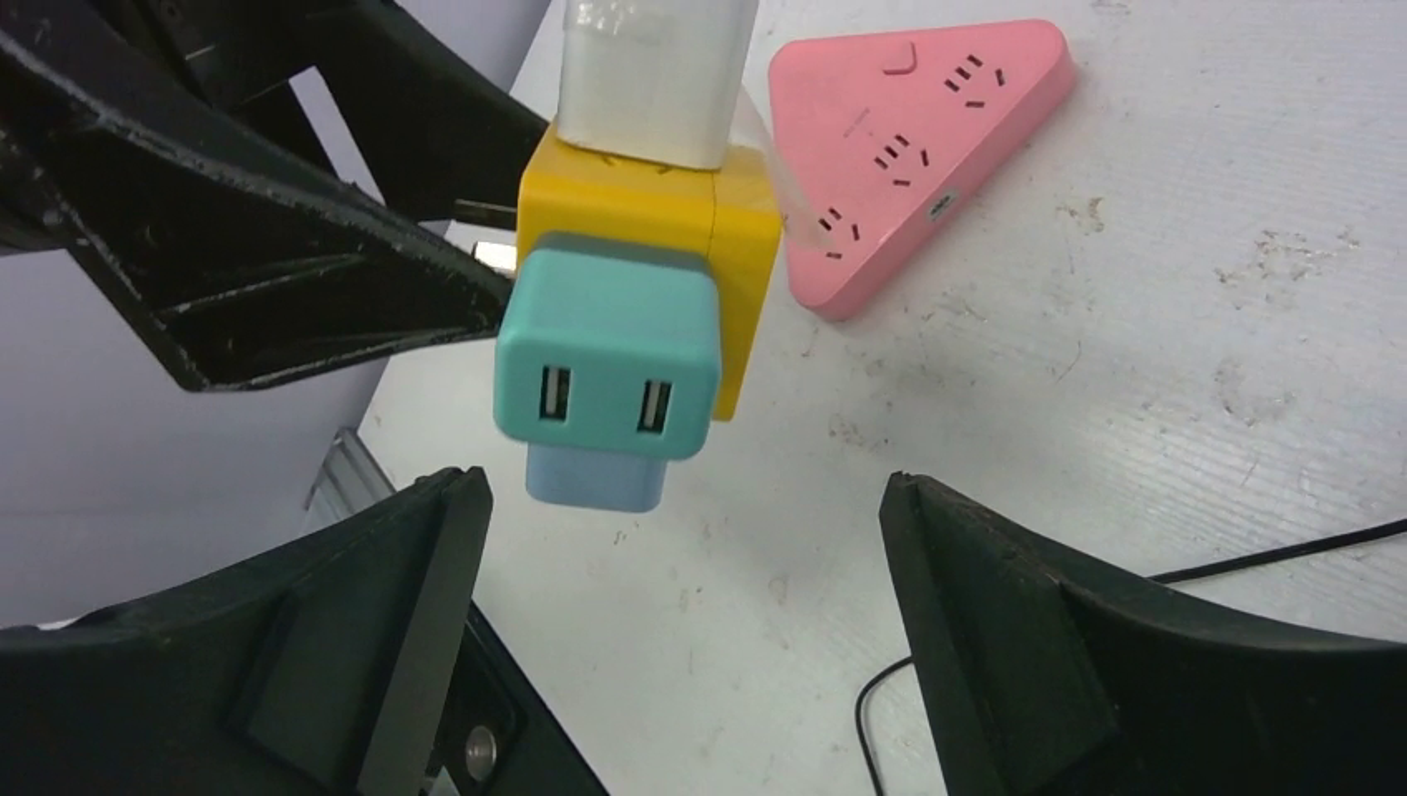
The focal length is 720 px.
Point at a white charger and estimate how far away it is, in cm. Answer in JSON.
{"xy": [657, 50], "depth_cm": 15.8}
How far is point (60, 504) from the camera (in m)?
0.579
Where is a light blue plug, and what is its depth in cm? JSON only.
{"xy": [608, 364], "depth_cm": 12.4}
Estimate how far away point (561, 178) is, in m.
0.156
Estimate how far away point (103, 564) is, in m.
0.617
